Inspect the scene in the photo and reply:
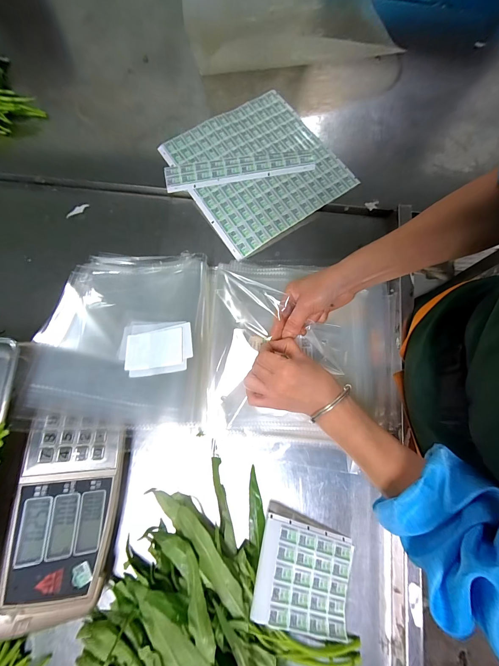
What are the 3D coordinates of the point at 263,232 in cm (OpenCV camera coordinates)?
(2.6, -18.3, 50.3)

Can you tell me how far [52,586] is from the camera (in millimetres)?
332

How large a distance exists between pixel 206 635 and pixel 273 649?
0.090 meters

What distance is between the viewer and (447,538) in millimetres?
218

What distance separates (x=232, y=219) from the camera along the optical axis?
0.509 meters

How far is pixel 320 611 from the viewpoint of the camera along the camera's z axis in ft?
1.133

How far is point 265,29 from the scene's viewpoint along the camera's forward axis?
658mm

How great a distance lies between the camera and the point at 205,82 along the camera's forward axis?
0.585 meters

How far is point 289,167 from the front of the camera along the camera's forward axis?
528 mm

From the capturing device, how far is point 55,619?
13.05 inches

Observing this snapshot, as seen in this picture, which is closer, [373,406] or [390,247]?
[390,247]

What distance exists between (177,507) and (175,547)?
0.046 meters

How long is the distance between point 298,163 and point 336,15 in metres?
0.457

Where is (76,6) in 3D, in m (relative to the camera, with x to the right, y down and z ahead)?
(-0.434, -0.817, 0.691)

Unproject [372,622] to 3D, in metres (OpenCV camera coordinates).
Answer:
(0.169, 0.396, 0.378)

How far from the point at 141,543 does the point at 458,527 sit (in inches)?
15.50

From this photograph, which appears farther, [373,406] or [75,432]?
[373,406]

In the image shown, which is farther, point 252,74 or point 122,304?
point 252,74

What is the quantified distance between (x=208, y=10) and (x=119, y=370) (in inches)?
31.76

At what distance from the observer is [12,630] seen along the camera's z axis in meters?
0.315

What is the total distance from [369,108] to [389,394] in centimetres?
57.6

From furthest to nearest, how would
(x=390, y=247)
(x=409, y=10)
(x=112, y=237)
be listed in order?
(x=409, y=10)
(x=112, y=237)
(x=390, y=247)

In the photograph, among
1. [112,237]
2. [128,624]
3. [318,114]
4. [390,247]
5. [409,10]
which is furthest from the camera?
[409,10]
